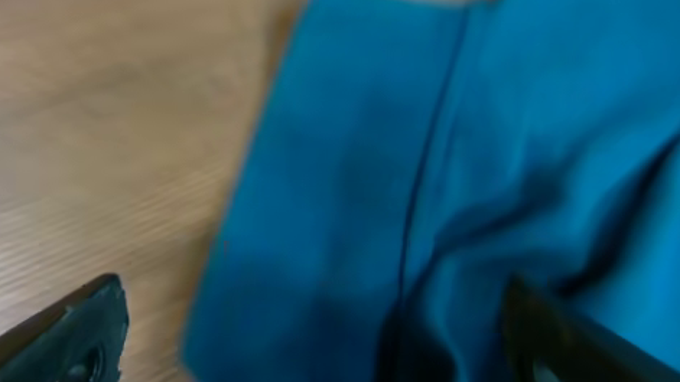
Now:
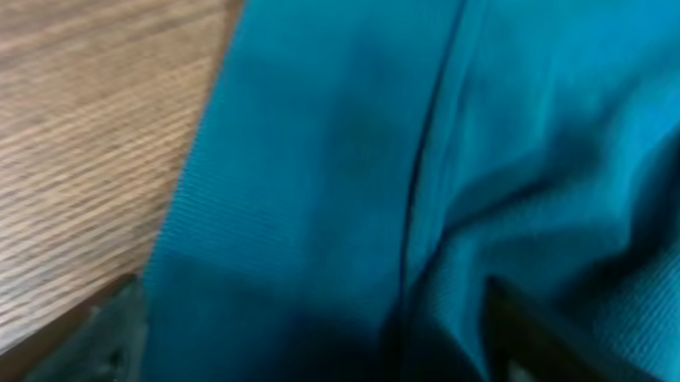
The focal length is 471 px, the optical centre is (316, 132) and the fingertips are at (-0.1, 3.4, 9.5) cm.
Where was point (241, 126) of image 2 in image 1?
[274, 162]
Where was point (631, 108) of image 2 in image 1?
[591, 154]
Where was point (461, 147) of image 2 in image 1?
[447, 186]
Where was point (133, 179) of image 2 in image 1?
[190, 203]
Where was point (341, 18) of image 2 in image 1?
[352, 79]
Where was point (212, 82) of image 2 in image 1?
[253, 129]
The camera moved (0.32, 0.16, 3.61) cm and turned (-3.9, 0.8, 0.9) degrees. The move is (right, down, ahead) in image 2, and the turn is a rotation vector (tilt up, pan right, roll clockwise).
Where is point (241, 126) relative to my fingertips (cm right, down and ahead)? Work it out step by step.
Match in image 1: (274, 162)
Lens distortion: small
Corrected for the turn = (274, 162) rotated by (3.9, -0.8, -0.9) degrees = (268, 131)
Shift in x = 268 - 241 = 27 px
Pixels from centre = 268 - 316 = -48 px
Depth = (focal length * move right - pixels from centre * move ahead) / shift = (471 * 0.32 - (-48) * 3.61) / 27 = (150.72 - (-173.28)) / 27 = 324 / 27 = 12.0 cm
Right of the camera = (x - centre x) * depth / focal length = (241 - 316) * 12.0 / 471 = -1.9 cm
Down from the camera = (y - centre y) * depth / focal length = (126 - 132) * 12.0 / 471 = -0.2 cm
From the fingertips = (right, down, depth) - fingertips = (-1.9, -0.2, 12.0) - (-0.1, 3.4, 9.5) = (-1.8, -3.6, 2.5) cm
Between the fingers? no
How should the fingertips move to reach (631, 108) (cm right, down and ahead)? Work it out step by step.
Match in image 1: (591, 154)
Lens distortion: small
Corrected for the turn = (591, 154) rotated by (3.9, -0.8, -0.9) degrees = (582, 118)
Shift in x = 582 - 631 = -49 px
Pixels from centre = 582 - 316 = 266 px
Depth = (focal length * move right - pixels from centre * move ahead) / shift = (471 * 0.32 - 266 * 3.61) / (-49) = (150.72 - 960.26) / (-49) = -809.54 / (-49) = 16.5 cm
Right of the camera: about 11.2 cm
Down from the camera: about -0.8 cm
From the fingertips = (right, down, depth) - fingertips = (11.2, -0.8, 16.5) - (-0.1, 3.4, 9.5) = (11.3, -4.2, 7.0) cm
Between the fingers? no
